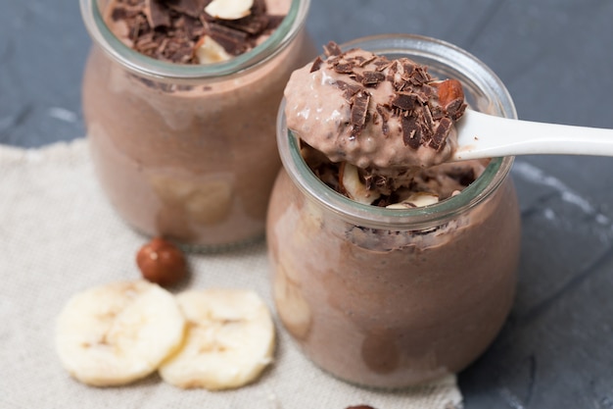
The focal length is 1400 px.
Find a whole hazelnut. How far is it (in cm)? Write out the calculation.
Location: (162, 262)
Edge pixels: (140, 248), (183, 277)
Size in the image = √((183 − 140)² + (277 − 248)²) = 52 px
Real size ≈ 1.5 cm
Distance from the camera = focal length × real size / size in the image = 1400 × 1.5 / 52 = 40.4 cm
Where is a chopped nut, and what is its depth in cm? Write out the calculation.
Location: (355, 184)
Edge pixels: (340, 167), (370, 203)
Size in the image = √((370 − 340)² + (203 − 167)²) = 47 px
Real size ≈ 1.2 cm
Distance from the camera = focal length × real size / size in the image = 1400 × 1.2 / 47 = 35.7 cm
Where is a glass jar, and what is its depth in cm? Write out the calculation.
Location: (396, 256)
Edge pixels: (352, 383), (466, 53)
Size in the image = √((466 − 352)² + (383 − 53)²) = 349 px
Real size ≈ 9.2 cm
Distance from the camera = focal length × real size / size in the image = 1400 × 9.2 / 349 = 36.9 cm
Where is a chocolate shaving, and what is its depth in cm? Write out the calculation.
Location: (248, 24)
Edge pixels: (217, 23), (268, 23)
Size in the image = 268 − 217 = 51 px
Real size ≈ 1.4 cm
Distance from the camera = focal length × real size / size in the image = 1400 × 1.4 / 51 = 38.4 cm
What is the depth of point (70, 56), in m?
0.481
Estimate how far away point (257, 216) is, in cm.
42.1
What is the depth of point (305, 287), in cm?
37.9
